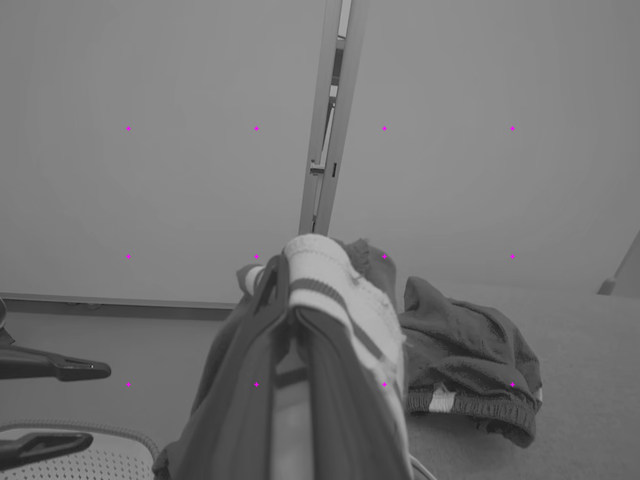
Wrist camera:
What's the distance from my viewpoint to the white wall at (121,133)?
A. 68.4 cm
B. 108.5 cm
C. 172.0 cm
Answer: A. 68.4 cm
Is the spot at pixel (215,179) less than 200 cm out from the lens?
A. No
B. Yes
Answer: B. Yes
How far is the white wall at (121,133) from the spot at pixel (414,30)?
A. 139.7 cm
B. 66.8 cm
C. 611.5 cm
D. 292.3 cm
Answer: B. 66.8 cm
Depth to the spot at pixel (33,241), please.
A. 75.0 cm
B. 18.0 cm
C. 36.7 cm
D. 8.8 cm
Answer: A. 75.0 cm
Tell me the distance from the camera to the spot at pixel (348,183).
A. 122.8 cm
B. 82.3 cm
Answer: B. 82.3 cm
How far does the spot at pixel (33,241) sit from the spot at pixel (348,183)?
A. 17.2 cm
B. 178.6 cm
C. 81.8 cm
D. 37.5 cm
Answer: C. 81.8 cm
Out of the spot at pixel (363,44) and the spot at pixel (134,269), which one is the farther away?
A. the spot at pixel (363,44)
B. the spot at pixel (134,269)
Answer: B. the spot at pixel (134,269)
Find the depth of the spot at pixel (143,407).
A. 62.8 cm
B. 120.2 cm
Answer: A. 62.8 cm
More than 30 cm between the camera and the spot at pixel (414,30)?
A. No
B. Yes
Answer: B. Yes
